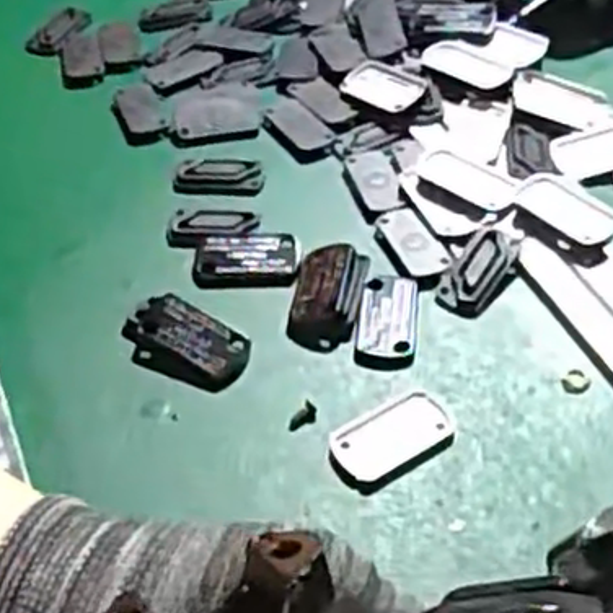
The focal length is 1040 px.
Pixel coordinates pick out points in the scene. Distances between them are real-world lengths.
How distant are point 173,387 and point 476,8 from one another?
30.0 cm

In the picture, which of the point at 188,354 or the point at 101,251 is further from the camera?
the point at 101,251

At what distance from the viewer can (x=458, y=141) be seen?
560 millimetres

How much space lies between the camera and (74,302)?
1.679 feet

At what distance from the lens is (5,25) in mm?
768

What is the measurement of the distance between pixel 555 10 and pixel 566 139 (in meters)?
0.098

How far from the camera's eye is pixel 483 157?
0.548 meters

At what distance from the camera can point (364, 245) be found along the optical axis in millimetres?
521

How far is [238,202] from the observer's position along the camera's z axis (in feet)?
1.787

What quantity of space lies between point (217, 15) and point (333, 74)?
0.110 m

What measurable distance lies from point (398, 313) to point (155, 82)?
0.238m

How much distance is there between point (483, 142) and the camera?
556 mm

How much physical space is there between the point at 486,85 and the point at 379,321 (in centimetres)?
18.3

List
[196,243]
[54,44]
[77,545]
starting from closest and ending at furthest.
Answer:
[77,545] → [196,243] → [54,44]

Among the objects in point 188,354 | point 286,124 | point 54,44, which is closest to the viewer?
point 188,354

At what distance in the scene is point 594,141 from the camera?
1.817 ft

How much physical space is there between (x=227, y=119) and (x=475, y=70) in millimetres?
145

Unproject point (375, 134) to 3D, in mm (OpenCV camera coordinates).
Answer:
(38, -95, 571)

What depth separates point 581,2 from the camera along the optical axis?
604mm

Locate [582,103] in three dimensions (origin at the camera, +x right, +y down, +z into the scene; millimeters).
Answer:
(153, -112, 572)

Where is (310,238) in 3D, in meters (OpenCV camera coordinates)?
(0.002, -0.034, 0.525)

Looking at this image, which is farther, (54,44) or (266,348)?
(54,44)
